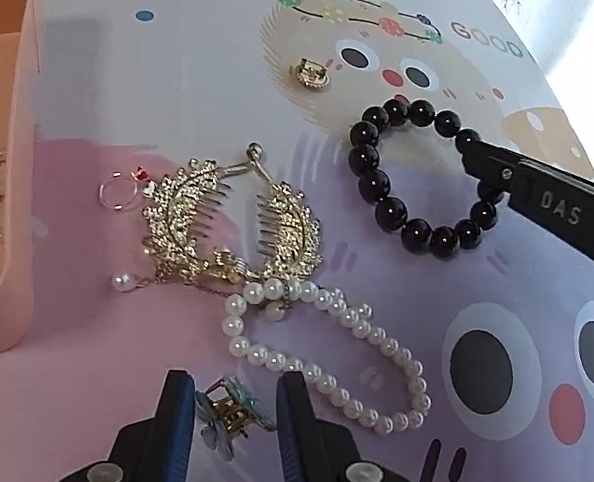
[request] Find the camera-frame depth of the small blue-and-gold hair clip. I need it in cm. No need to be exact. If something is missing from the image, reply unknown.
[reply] 16
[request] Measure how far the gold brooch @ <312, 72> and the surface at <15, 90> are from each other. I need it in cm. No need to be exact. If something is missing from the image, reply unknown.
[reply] 16
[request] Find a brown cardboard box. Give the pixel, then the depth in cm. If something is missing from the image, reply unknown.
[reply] unknown
